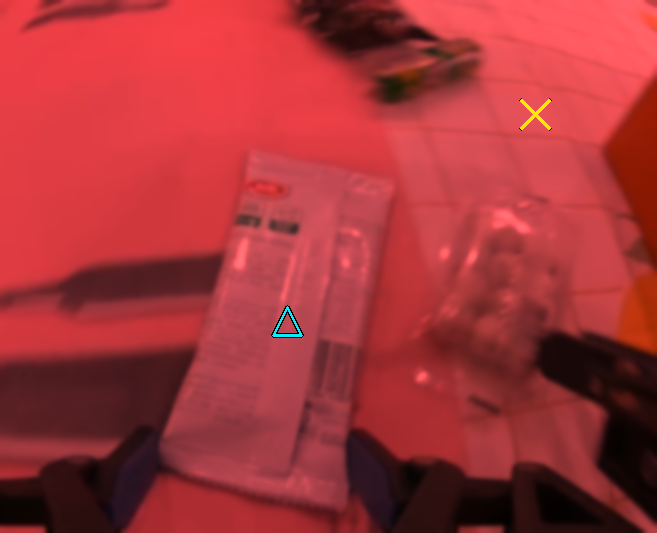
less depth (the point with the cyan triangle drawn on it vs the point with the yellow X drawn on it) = point with the cyan triangle drawn on it
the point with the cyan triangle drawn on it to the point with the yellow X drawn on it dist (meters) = 0.20
